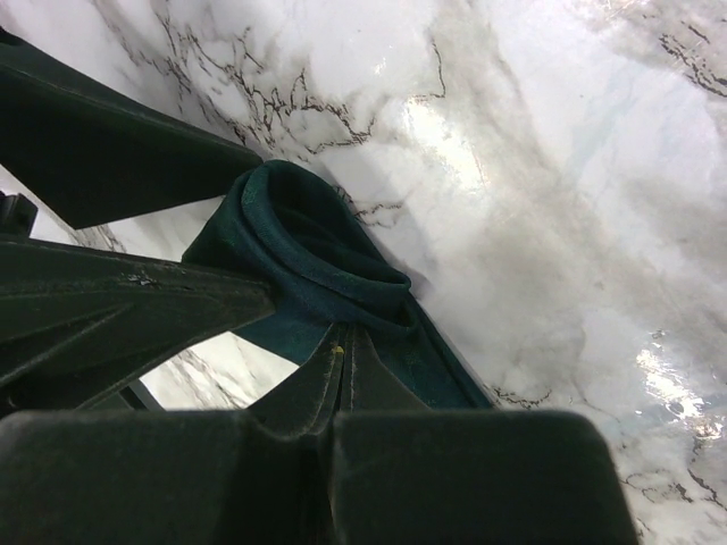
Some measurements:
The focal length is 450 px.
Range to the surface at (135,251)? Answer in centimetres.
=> 22.3
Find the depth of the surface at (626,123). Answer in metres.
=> 0.105
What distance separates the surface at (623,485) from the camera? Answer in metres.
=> 0.141
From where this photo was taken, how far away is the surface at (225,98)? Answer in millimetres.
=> 159
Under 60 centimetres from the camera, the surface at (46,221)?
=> Yes.
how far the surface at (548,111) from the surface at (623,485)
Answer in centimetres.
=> 11.8
